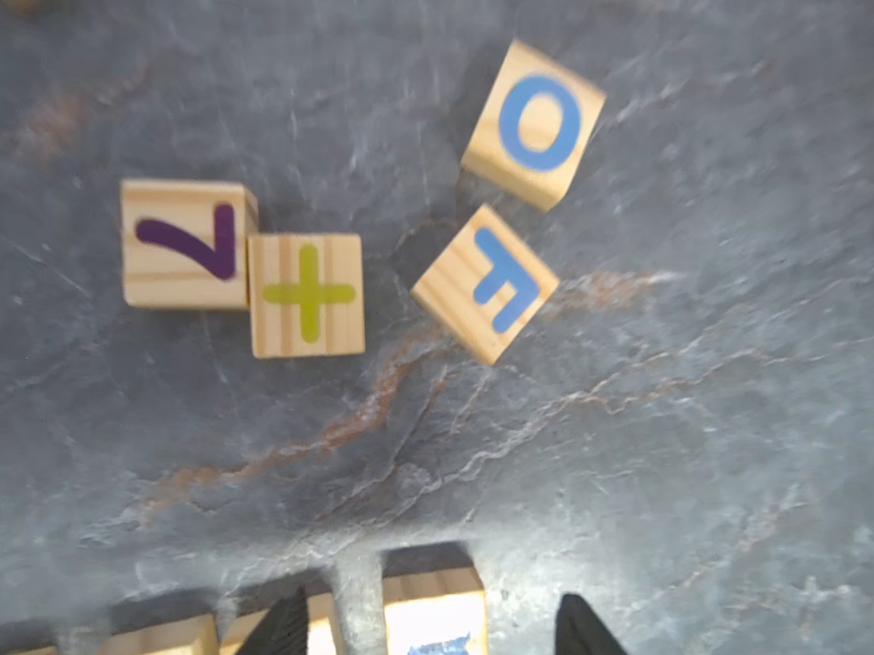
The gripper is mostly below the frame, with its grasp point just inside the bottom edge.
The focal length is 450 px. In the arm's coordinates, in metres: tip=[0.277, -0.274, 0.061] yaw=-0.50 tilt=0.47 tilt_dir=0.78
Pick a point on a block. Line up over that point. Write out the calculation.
Block: pixel (527, 144)
Spot straight below the gripper: (395, 541)
Gap right in the image ≈ 0.035 m
Gap up in the image ≈ 0.107 m
Image right, in the arm's axes = (cos(yaw), sin(yaw)) = (cos(-0.50), sin(-0.50)) = (0.878, -0.479)
Image up, in the arm's axes = (-sin(yaw), cos(yaw)) = (0.479, 0.878)
Move = gap right × image right + gap up × image up = 0.035 × (0.878, -0.479) + 0.107 × (0.479, 0.878) = (0.082, 0.077) m
Goal = tip + move = (0.277, -0.274) + (0.082, 0.077) = (0.359, -0.197) m
Distance to move = √(0.082² + 0.077²) = 0.112 m
Lined up before moving (within 0.02 m)? 0.112 ≥ 0.02, so no
